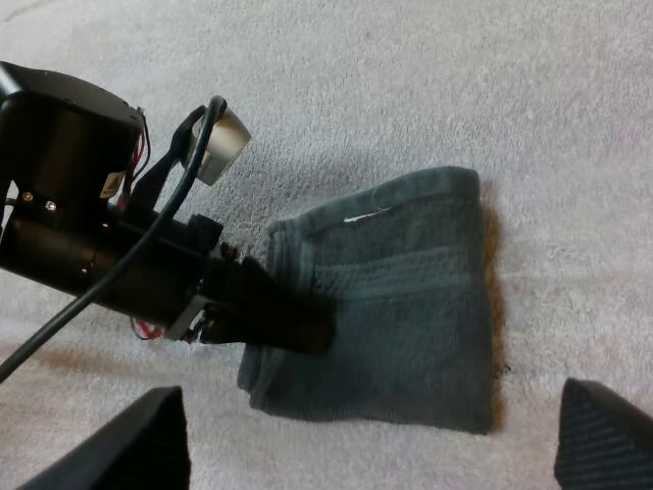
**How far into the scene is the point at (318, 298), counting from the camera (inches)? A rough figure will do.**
16

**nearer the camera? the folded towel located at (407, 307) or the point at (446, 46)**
folded towel located at (407, 307)

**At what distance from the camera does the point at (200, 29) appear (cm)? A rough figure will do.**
54

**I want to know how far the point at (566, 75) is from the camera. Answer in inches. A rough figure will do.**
15

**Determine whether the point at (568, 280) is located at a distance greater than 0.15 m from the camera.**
yes

